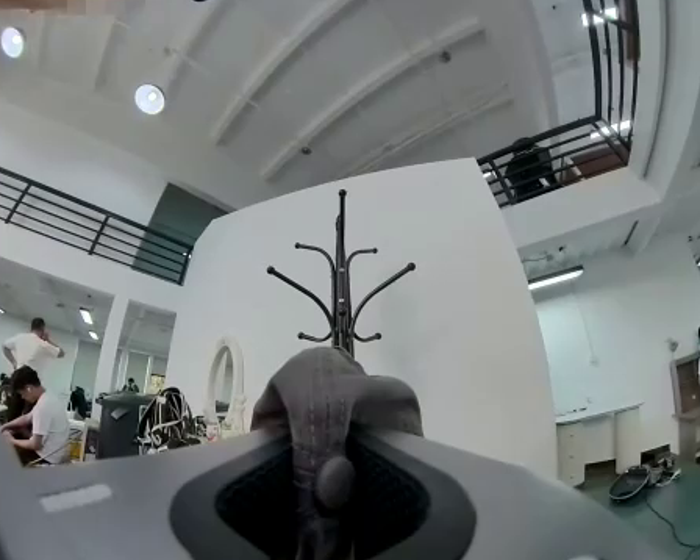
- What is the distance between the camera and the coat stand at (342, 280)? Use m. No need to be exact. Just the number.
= 0.6
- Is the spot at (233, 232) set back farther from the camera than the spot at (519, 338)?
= Yes
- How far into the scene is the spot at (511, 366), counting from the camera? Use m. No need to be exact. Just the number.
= 0.5
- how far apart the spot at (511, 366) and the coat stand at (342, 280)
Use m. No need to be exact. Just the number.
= 0.5
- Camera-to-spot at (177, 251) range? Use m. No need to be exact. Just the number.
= 3.7
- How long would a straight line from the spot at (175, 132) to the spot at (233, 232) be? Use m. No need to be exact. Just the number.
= 4.1
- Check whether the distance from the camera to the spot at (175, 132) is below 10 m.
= Yes
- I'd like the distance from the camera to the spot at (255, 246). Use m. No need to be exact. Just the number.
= 1.8
